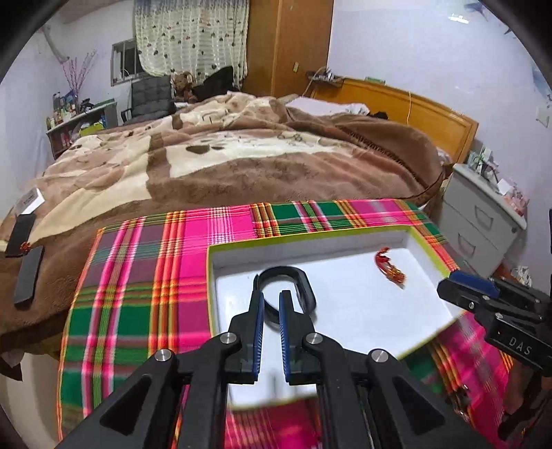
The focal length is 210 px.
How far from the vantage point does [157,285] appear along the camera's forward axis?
0.659 feet

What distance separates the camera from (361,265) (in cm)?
24.5

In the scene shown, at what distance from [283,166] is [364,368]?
573mm

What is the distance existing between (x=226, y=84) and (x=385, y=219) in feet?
7.72

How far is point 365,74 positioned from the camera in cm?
115.8

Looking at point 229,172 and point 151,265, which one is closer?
point 151,265

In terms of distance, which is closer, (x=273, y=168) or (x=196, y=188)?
(x=196, y=188)

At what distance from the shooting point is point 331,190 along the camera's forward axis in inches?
19.75

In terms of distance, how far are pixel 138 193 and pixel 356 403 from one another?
54.0 centimetres

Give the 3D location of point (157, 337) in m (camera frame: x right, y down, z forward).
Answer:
(-0.107, 0.088, 0.159)

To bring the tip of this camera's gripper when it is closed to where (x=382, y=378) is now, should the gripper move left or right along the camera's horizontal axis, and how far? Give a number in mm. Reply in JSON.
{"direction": "right", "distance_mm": 36}

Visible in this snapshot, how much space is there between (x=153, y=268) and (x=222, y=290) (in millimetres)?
90

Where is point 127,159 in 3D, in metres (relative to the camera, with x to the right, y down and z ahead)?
(-0.487, -0.272, 0.547)

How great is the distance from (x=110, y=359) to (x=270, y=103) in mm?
1328

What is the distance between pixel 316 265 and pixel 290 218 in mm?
90

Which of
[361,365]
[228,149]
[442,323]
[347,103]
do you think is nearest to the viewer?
[361,365]

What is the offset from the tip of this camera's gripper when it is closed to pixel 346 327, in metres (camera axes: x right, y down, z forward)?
(0.070, 0.049, 0.054)

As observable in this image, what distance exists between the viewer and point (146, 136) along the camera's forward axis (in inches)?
28.17

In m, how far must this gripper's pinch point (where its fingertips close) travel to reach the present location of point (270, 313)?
0.07

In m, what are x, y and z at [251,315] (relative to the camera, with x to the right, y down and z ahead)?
(-0.011, 0.035, 0.095)

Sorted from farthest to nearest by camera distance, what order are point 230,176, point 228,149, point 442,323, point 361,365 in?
point 228,149
point 230,176
point 442,323
point 361,365

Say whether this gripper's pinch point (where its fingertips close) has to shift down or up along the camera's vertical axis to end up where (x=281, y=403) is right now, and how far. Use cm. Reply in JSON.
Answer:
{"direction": "down", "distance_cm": 9.2}

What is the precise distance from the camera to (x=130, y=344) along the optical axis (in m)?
0.15

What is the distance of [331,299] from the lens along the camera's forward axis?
208mm

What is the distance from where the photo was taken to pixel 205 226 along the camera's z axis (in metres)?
0.28

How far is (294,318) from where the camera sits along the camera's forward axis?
9.4 centimetres
